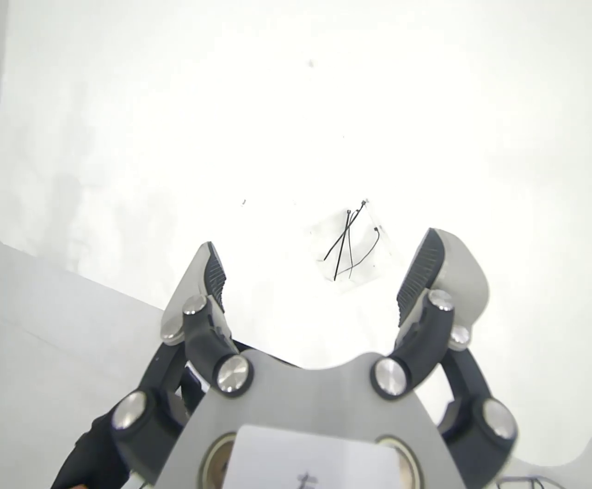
At what distance from the camera does the spot at x=108, y=139 appear?
A) 54.5 cm
B) 32.8 cm
-> B
How far back from the lens is the spot at x=320, y=188?
A) 16.8 cm
B) 81.2 cm
C) 28.5 cm
D) 48.1 cm
-> C
Where along the depth axis is the spot at x=509, y=308, counting from the camera?
A) 54.0 cm
B) 5.9 cm
C) 25.8 cm
D) 12.3 cm
-> C
If I'm looking through this camera, how far away is the spot at x=256, y=210?
A) 8.1 cm
B) 4.2 cm
C) 15.6 cm
D) 30.2 cm
-> D
How much distance separates the camera from the spot at x=382, y=80?
A) 25.9 cm
B) 13.6 cm
-> A
